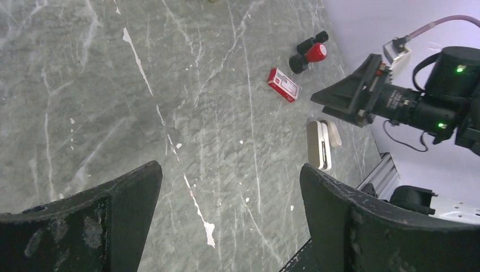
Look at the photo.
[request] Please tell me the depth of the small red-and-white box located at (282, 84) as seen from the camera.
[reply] 48.9cm
